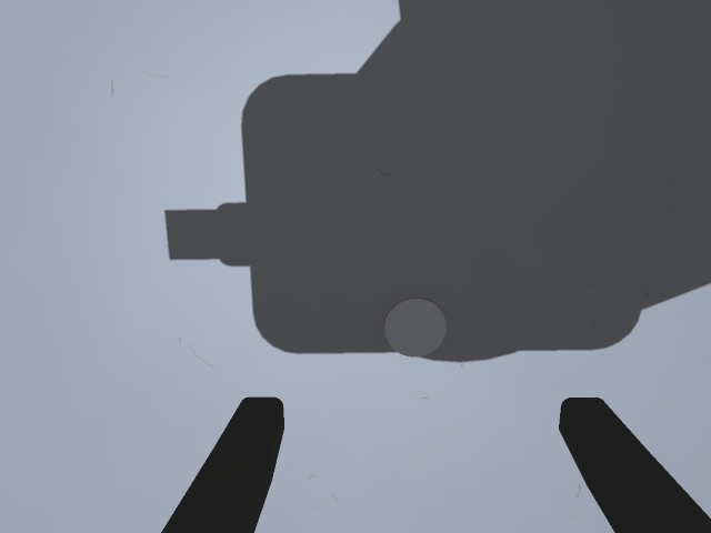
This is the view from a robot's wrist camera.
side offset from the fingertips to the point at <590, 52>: 6.7 centimetres to the right.
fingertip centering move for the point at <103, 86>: 10.8 centimetres to the left / 6.4 centimetres up.
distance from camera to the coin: 25.2 centimetres.
